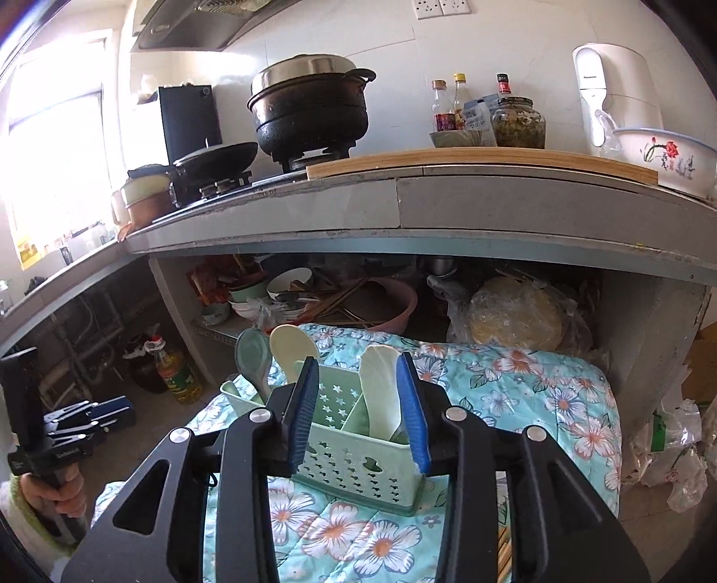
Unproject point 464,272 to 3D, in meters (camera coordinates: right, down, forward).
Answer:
(0.282, -0.061, 0.671)

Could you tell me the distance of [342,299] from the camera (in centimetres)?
68.9

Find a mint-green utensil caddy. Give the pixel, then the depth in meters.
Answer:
(359,462), 0.190 meters

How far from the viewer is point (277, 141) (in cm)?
50.8

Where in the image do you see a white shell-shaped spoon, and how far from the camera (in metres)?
(381, 390), 0.208 metres

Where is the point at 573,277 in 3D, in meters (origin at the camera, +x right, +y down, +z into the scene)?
(0.551, -0.047, 0.537)

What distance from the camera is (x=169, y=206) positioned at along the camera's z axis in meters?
0.86

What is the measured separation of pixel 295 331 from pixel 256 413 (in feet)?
0.60

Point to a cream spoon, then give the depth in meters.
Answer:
[289,345], 0.268 meters

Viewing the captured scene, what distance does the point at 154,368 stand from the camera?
1016 mm

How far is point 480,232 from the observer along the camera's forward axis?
261mm

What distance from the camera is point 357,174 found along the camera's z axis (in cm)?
29.6

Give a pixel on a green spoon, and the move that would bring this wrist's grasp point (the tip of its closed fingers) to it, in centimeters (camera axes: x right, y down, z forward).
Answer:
[253,359], offset (-10.8, 3.0, 14.3)

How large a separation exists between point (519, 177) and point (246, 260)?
3.788 ft

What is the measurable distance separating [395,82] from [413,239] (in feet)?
2.22

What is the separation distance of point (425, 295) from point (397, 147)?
0.47 m

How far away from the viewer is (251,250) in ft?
1.65

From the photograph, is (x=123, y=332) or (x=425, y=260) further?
(x=123, y=332)

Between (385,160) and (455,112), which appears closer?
(385,160)

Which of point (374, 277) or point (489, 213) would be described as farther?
point (374, 277)

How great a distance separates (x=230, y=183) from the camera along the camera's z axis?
1.988 ft
